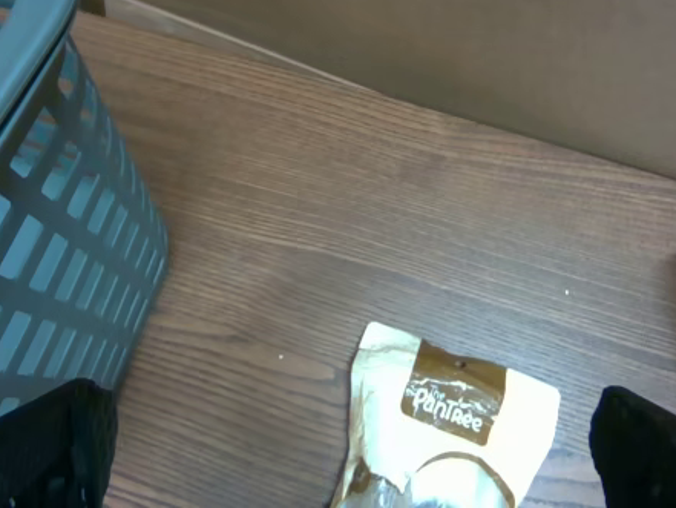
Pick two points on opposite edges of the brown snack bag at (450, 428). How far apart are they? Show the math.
Physical size ≈ 14.7 cm
Edge pixels: (351, 414), (550, 443)
Size in the image = √((550 - 351)² + (443 - 414)²) = 201 px
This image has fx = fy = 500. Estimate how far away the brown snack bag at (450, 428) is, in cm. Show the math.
Distance = focal length × physical size / size in the image = 500 × 14.7 / 201 = 36.6 cm
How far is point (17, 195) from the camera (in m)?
0.185
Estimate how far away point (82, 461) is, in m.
0.088
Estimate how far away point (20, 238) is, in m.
0.195
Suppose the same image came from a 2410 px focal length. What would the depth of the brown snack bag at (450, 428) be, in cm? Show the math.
Distance = focal length × physical size / size in the image = 2410 × 14.7 / 201 = 176.3 cm
